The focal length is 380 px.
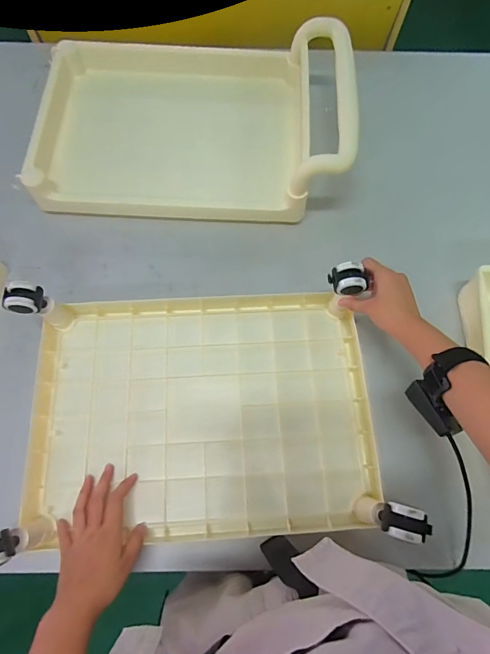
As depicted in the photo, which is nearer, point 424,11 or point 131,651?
point 131,651

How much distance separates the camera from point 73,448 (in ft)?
1.78

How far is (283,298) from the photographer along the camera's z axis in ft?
2.00

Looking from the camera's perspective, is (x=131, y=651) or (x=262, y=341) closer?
(x=131, y=651)

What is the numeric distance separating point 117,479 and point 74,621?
169mm

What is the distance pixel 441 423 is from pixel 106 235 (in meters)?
0.59

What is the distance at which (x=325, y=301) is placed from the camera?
1.980ft

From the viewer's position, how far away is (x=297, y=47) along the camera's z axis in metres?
0.68

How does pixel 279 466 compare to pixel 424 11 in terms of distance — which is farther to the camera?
pixel 424 11

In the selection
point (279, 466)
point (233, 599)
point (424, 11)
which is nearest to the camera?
point (233, 599)

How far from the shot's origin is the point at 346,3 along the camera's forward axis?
32.23 inches

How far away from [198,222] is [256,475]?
0.42 m

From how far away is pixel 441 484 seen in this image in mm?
561

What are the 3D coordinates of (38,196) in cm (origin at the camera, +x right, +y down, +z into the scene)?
(-34.7, -21.9, 64.3)

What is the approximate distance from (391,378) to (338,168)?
33.7 cm

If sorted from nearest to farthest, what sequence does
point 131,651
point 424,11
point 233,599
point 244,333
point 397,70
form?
point 131,651 < point 233,599 < point 244,333 < point 397,70 < point 424,11

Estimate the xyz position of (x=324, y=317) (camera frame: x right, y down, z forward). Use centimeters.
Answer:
(12.5, -1.6, 60.4)

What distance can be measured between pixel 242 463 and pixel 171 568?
0.545ft

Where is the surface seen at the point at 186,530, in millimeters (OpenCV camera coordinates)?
(-79, 275, 518)

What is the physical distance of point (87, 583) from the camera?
415 millimetres

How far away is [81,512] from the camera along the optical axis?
1.621ft

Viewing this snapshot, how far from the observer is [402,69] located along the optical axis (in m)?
0.90

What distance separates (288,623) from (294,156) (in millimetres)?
661
